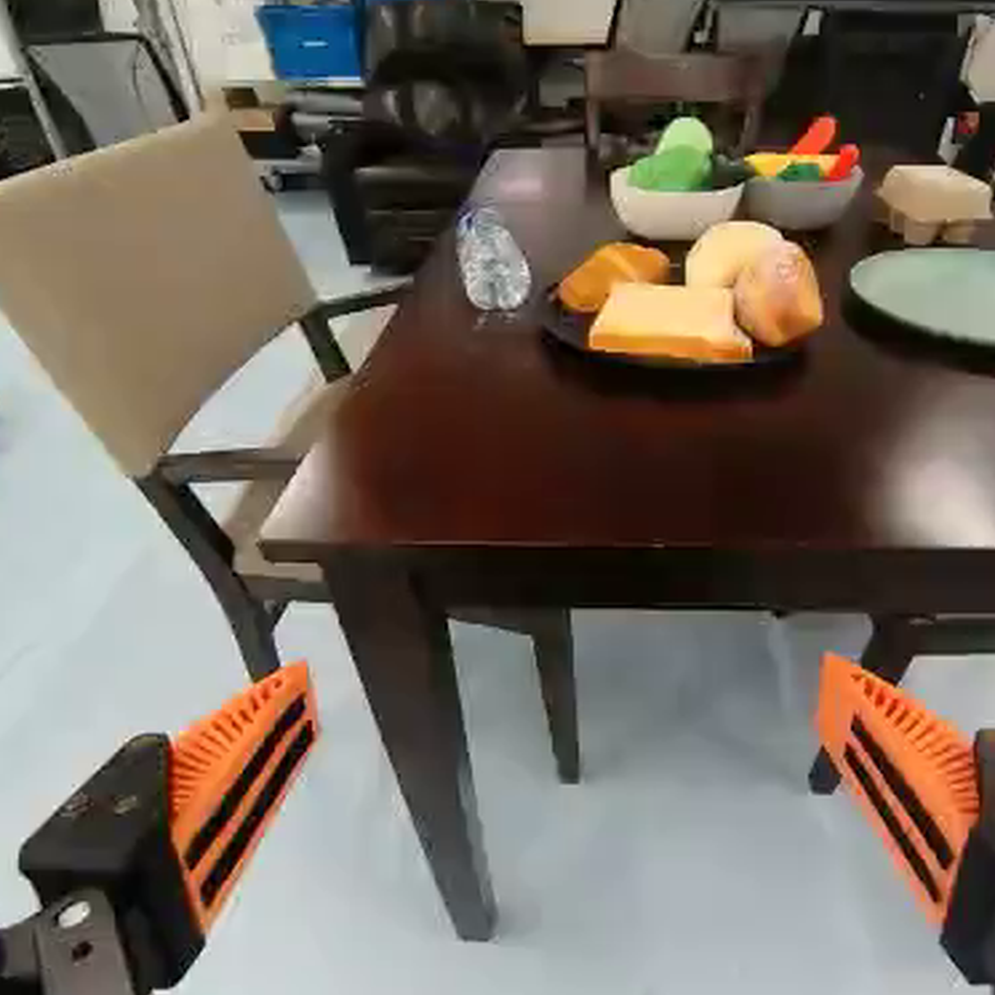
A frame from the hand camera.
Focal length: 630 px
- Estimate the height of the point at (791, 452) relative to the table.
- 0.0 centimetres
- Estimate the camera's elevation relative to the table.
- 24.6 centimetres
